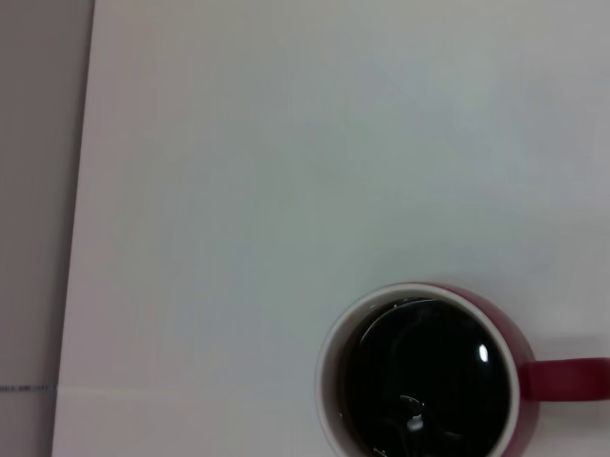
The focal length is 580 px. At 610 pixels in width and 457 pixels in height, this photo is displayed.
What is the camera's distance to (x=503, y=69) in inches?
12.66

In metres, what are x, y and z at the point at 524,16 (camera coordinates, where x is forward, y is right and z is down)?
(0.324, 0.125, -0.119)

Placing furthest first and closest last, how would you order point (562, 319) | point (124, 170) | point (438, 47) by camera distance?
point (124, 170)
point (438, 47)
point (562, 319)

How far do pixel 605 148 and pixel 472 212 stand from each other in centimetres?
7.1

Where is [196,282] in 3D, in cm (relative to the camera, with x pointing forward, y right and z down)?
(36.3, -6.4, 3.2)

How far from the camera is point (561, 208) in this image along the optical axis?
294mm

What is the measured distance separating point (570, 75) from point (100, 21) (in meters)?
0.332

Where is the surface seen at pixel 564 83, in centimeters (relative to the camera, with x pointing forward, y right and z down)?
(30.8, 13.9, -7.8)

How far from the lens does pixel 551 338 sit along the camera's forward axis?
0.283 metres

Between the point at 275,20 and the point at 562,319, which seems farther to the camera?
the point at 275,20

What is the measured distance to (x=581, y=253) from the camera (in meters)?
0.287

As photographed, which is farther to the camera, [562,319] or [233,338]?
[233,338]

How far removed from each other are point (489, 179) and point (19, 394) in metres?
0.313

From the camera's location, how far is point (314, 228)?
342 mm

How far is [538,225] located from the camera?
0.297 m

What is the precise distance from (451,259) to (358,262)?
0.166 ft

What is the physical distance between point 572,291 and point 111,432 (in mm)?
278

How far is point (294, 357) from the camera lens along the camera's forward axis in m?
0.329

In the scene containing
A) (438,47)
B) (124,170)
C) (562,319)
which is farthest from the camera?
(124,170)

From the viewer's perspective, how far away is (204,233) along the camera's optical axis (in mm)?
369

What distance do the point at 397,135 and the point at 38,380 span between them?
0.917ft

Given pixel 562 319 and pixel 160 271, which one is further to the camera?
pixel 160 271

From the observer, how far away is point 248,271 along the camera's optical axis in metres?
0.351
